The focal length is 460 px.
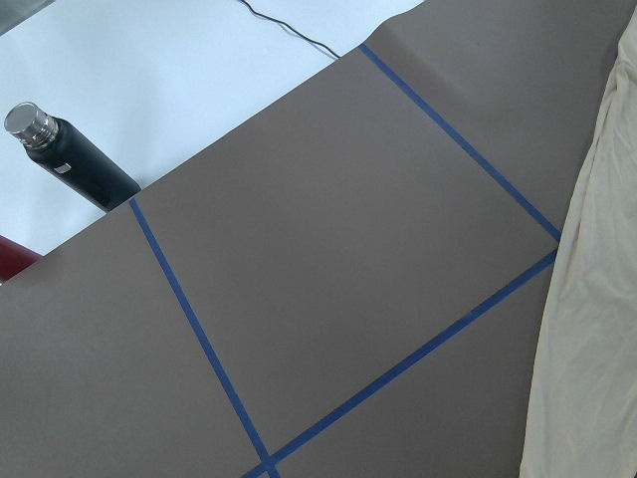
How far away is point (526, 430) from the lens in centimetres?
44.7

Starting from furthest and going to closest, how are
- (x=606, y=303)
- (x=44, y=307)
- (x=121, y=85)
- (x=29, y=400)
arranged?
(x=121, y=85)
(x=44, y=307)
(x=29, y=400)
(x=606, y=303)

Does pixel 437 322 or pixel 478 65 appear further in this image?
pixel 478 65

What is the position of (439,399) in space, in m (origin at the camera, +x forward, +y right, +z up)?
(0.480, 0.125, -0.164)

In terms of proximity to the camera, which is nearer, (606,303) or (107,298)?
(606,303)

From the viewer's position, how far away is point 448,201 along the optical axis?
561 millimetres

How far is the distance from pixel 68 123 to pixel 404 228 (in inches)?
18.93

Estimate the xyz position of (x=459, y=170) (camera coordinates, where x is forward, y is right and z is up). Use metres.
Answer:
(0.574, 0.174, 0.088)

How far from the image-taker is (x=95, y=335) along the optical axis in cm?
58.6

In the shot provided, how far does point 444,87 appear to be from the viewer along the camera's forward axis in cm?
62.5

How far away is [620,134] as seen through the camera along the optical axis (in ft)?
1.782

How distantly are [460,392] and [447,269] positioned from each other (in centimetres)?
13.5

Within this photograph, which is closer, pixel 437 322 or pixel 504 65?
pixel 437 322

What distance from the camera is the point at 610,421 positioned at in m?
0.440

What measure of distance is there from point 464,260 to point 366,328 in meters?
0.136

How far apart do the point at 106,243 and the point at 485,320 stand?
499mm

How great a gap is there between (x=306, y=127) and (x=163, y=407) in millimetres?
401

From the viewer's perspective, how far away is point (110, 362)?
567mm

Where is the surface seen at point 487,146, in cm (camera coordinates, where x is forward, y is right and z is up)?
(57.9, 21.0, 11.9)

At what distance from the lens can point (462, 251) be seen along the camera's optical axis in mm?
534

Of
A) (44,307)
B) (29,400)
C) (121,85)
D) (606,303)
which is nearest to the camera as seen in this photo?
(606,303)

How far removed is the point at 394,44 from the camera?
2.189 feet

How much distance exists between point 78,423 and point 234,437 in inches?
7.74
